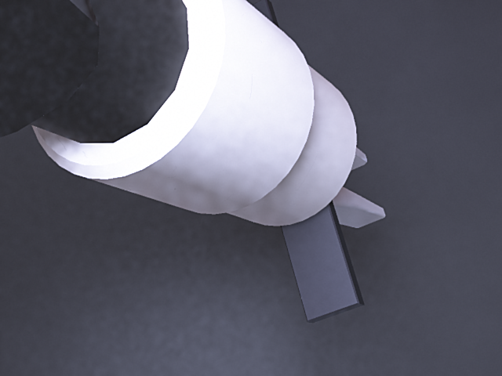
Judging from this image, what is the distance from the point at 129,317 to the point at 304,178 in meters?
0.262

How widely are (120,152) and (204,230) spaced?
30.2cm

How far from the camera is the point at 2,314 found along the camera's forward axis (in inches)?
18.91

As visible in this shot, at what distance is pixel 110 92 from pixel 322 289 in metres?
0.128

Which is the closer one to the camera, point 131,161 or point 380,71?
point 131,161

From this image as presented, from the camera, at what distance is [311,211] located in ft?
0.899

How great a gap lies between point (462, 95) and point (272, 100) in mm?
339

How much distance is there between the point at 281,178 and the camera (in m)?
0.236

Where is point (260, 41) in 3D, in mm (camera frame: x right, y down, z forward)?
(2, -40, 209)

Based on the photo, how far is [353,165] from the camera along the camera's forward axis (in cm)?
36.3

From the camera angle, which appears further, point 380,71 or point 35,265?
point 380,71

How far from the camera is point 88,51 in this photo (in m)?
0.146

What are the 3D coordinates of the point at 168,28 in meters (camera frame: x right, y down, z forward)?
(-0.020, -0.039, 0.184)

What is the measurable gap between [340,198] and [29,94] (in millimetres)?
169

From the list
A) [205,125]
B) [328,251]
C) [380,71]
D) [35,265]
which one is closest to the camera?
[205,125]

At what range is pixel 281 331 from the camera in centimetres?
47.9

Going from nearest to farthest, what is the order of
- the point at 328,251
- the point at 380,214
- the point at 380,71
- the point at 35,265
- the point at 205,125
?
the point at 205,125 → the point at 328,251 → the point at 380,214 → the point at 35,265 → the point at 380,71

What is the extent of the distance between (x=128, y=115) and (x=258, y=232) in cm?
31.5

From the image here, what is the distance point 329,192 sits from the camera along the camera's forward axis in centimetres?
27.0

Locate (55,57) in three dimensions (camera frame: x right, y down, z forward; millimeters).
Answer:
(-37, -25, 143)

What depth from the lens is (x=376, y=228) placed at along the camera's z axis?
0.497m

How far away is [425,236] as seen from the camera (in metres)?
0.496
